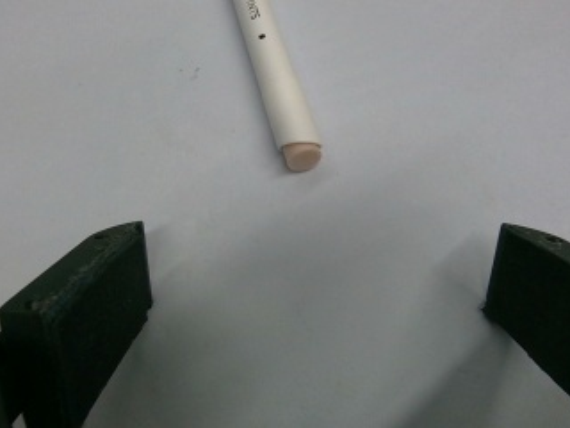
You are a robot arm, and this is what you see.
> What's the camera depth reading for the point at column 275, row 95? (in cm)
11.9 centimetres
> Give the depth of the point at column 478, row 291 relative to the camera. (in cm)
10.2 centimetres
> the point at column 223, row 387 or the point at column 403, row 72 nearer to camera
The point at column 223, row 387
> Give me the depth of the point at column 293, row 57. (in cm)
14.3 centimetres
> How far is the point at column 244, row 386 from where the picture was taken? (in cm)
9.2 centimetres
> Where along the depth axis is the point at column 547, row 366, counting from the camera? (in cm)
7.2 centimetres
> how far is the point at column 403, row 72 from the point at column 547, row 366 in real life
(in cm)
10.4 centimetres
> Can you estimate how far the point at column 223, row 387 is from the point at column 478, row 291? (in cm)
7.0 centimetres
